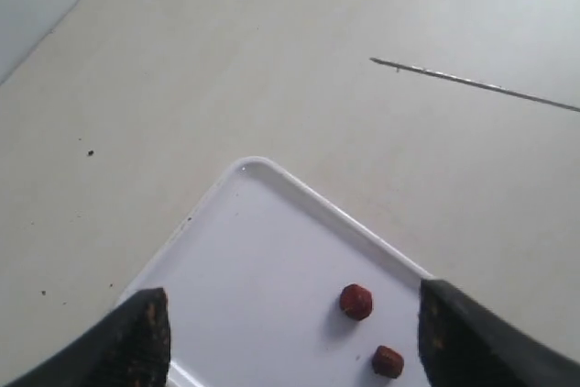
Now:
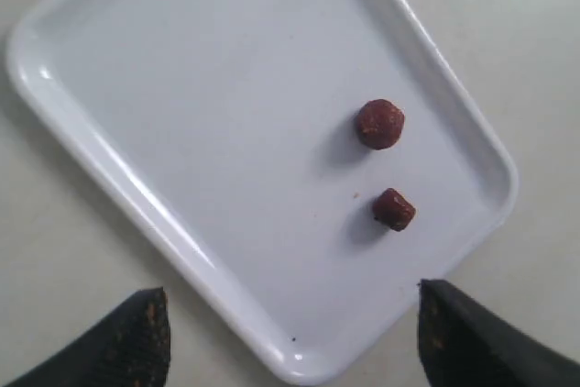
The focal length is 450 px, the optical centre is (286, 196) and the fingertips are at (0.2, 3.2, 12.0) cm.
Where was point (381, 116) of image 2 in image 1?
[353, 296]
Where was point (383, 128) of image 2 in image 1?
[357, 305]
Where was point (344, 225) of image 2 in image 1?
[354, 382]
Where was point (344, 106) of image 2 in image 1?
[330, 294]
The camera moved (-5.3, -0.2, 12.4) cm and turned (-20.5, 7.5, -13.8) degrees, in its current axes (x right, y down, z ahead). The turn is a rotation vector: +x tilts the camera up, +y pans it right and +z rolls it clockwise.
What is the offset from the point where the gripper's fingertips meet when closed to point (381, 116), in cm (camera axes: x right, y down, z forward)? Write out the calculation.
Match in image 1: (353, 296)
Lens distortion: small
Corrected for the turn = (353, 296) rotated by (20.5, -7.5, 13.8) degrees = (287, 140)
Disparity in x = 287 - 381 = -94 px
Pixels from centre = 287 - 286 = 1 px
Depth = (focal length * move right - pixels from centre * move ahead) / disparity = (450 * (-5.3) - 1 * 12.4) / (-94) = (-2385 - 12.4) / (-94) = -2397.4 / (-94) = 25.5 cm
Right of the camera = (x - centre x) * depth / focal length = (381 - 286) * 25.5 / 450 = 5.4 cm
Down from the camera = (y - centre y) * depth / focal length = (116 - 196) * 25.5 / 450 = -4.5 cm
From the fingertips = (right, down, depth) - fingertips = (5.4, -4.5, 25.5) - (0.2, 3.2, 12.0) = (5.2, -7.7, 13.5) cm
If I closed now, would that point be between the fingertips? no
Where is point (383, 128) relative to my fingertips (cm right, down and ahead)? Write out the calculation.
Match in image 1: (357, 305)
Lens distortion: small
Corrected for the turn = (357, 305) rotated by (20.5, -7.5, 13.8) degrees = (289, 149)
Disparity in x = 289 - 383 = -94 px
Pixels from centre = 289 - 286 = 3 px
Depth = (focal length * move right - pixels from centre * move ahead) / disparity = (450 * (-5.3) - 3 * 12.4) / (-94) = (-2385 - 37.2) / (-94) = -2422.2 / (-94) = 25.8 cm
Right of the camera = (x - centre x) * depth / focal length = (383 - 286) * 25.8 / 450 = 5.6 cm
Down from the camera = (y - centre y) * depth / focal length = (128 - 196) * 25.8 / 450 = -3.9 cm
From the fingertips = (right, down, depth) - fingertips = (5.6, -3.9, 25.8) - (0.2, 3.2, 12.0) = (5.4, -7.1, 13.8) cm
If I closed now, would that point be between the fingertips? no
